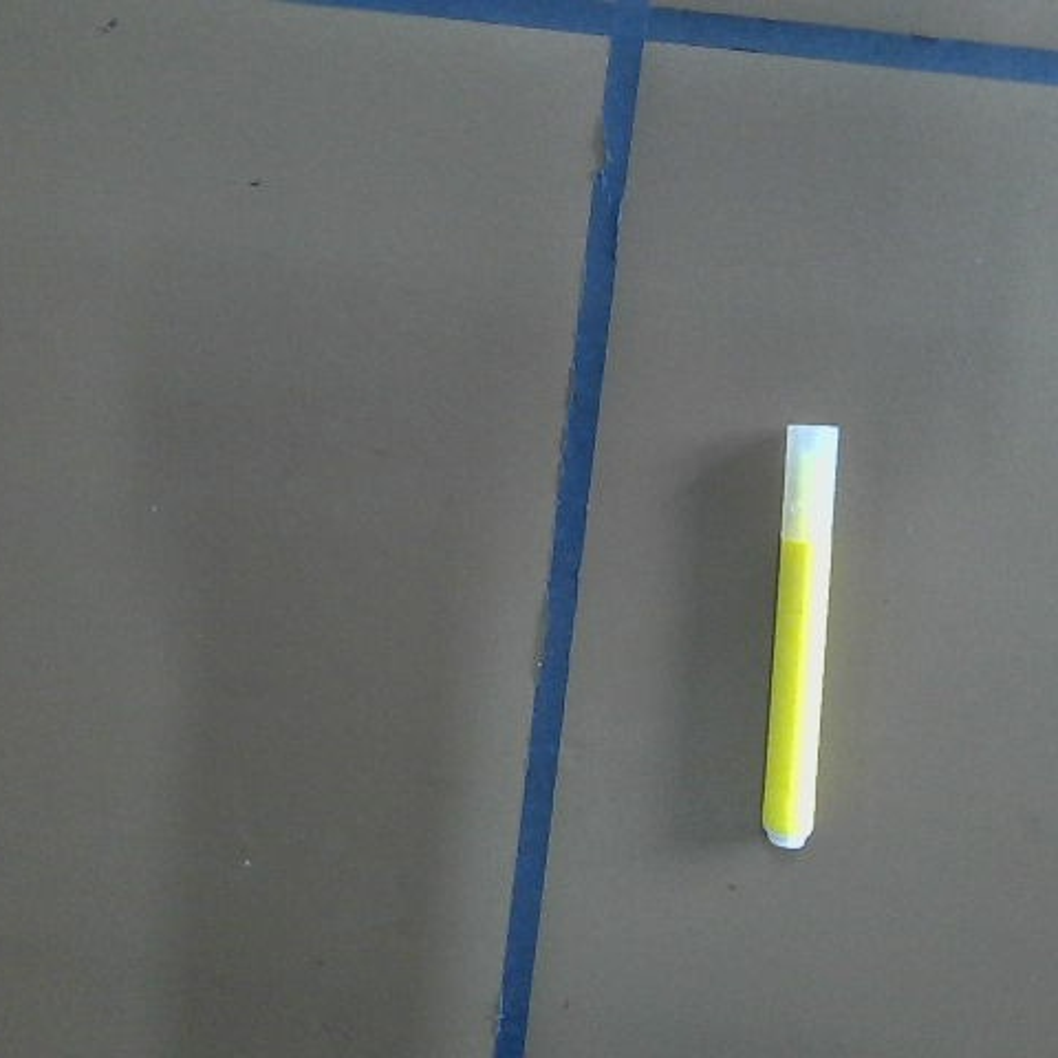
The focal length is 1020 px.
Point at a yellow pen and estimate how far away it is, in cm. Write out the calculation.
Position in the image: (812, 446)
Endpoints: (786, 847), (813, 425)
Size in pixels = √((813 - 786)² + (847 - 425)²) = 423 px
Real size ≈ 13.3 cm
Distance from the camera = focal length · real size / size in pixels = 1020 · 13.3 / 423 = 32.1 cm
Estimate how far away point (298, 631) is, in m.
0.327
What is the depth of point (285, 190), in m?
0.315
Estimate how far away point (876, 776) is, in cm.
32.7
